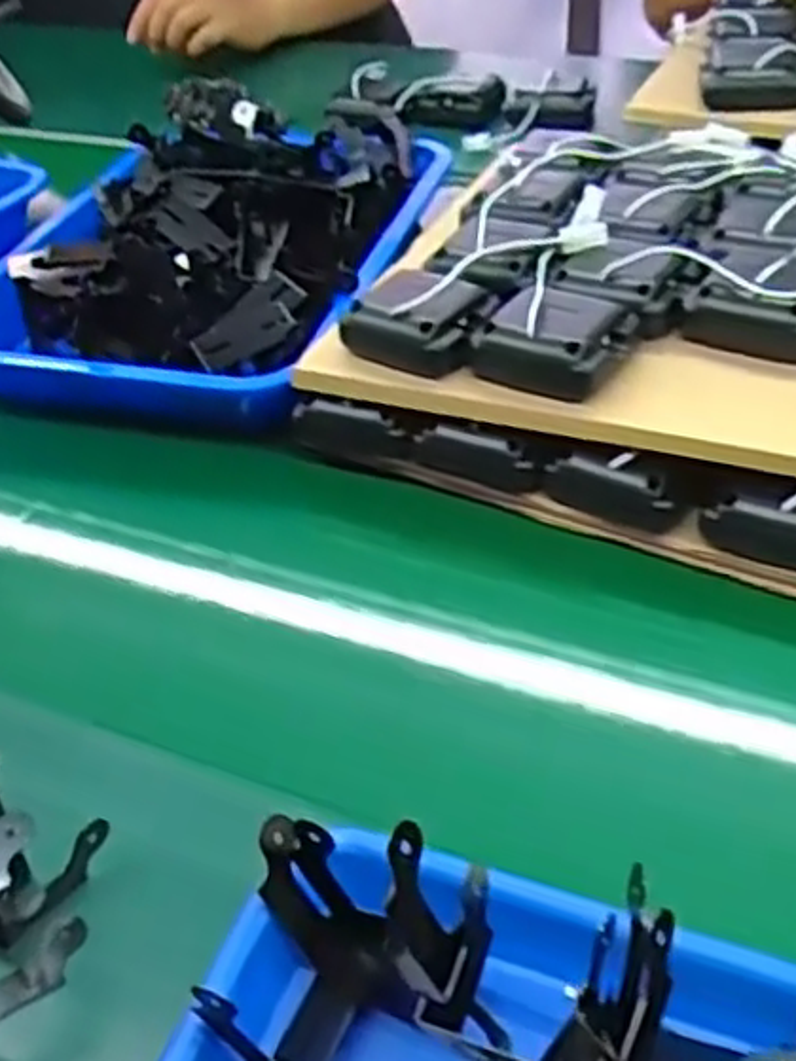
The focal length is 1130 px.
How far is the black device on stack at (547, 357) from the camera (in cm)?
57.4
